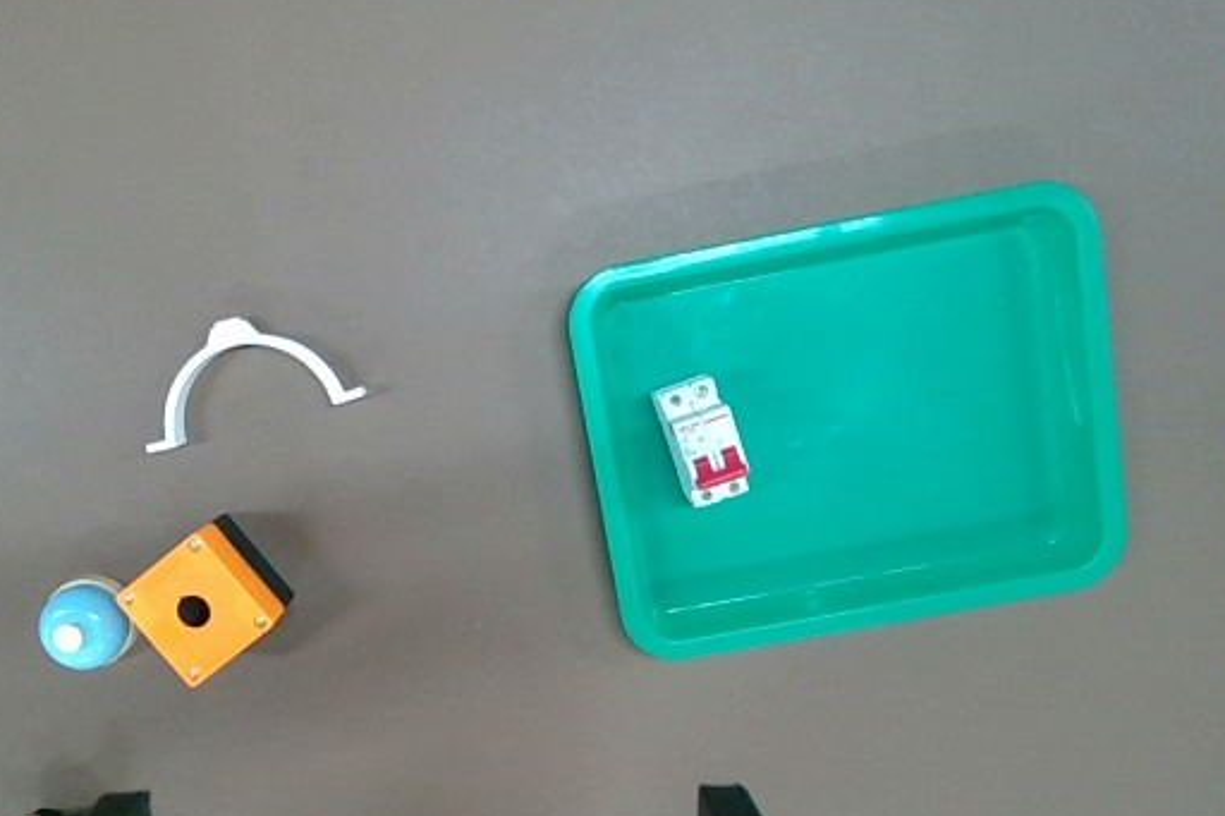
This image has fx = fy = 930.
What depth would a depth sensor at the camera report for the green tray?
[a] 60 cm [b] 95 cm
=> a
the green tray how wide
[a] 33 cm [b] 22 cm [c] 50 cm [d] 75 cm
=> a
